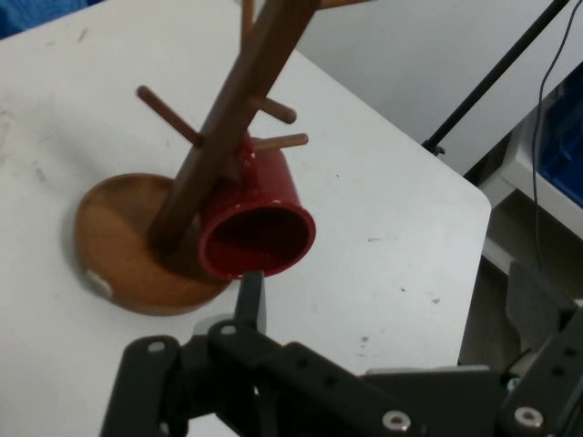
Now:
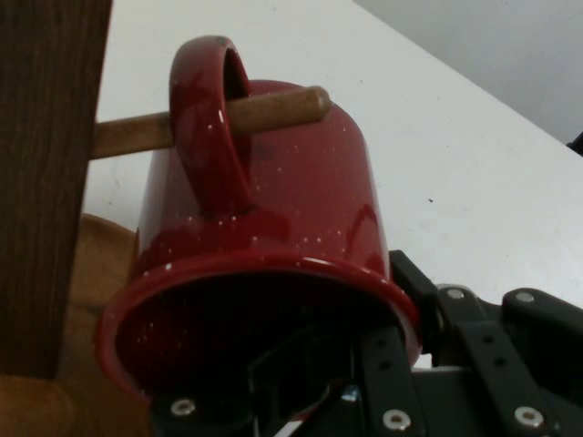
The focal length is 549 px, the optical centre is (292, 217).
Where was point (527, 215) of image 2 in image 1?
[390, 187]
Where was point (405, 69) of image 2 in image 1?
[322, 93]
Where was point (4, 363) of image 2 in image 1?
[157, 240]
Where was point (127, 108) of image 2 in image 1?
hidden
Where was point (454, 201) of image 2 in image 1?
[349, 178]
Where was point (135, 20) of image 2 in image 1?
[160, 59]
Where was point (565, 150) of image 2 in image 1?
[417, 149]
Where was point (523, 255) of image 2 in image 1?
[385, 209]
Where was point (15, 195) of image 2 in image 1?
[202, 168]
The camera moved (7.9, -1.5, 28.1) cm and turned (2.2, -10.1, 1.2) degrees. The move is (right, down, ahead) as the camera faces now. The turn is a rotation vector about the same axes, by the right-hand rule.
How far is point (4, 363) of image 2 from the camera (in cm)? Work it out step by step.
Same point in image 1: (157, 240)
Lens distortion: small
Without the rotation = (157, 240) rotated by (-2.2, 10.1, -1.2) degrees = (257, 262)
Disparity in x = 257 − 4 = 253 px
Pixels from centre = 257 − 292 = -35 px
Depth = (focal length × move right − pixels from centre × move ahead) ÷ disparity = (549 × 7.9 − (-35) × 28.1) ÷ 253 = (4337.1 − (-983.5)) ÷ 253 = 5320.6 ÷ 253 = 21.0 cm
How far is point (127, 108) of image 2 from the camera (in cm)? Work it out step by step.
Same point in image 1: hidden, so can't triangulate
Estimated depth ≈ 36.3 cm
